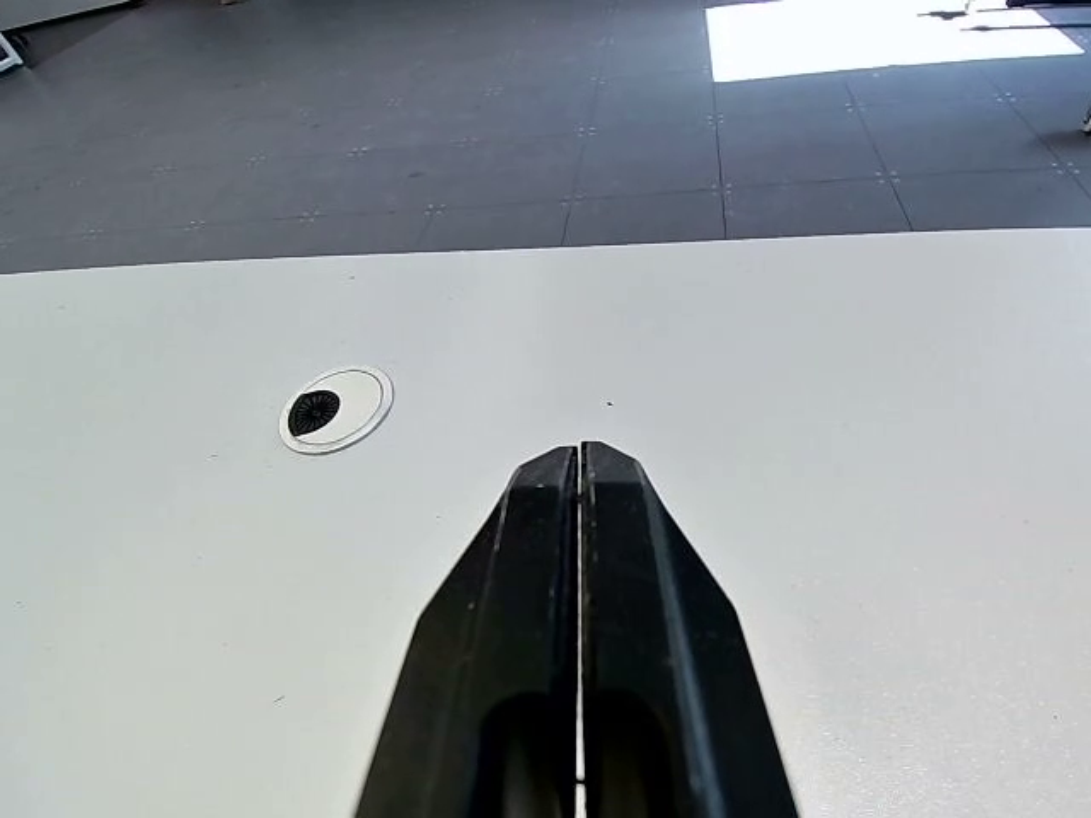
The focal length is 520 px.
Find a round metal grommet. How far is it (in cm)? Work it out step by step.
Pixel: (343, 404)
Edge pixels: (281, 437), (391, 382)
Size in pixels = √((391 - 281)² + (437 - 382)²) = 123 px
True size ≈ 6.3 cm
Distance from the camera = focal length × true size / size in pixels = 520 × 6.3 / 123 = 26.6 cm
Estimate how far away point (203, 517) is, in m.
0.25
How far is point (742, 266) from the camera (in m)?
0.30
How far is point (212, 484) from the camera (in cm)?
26.0
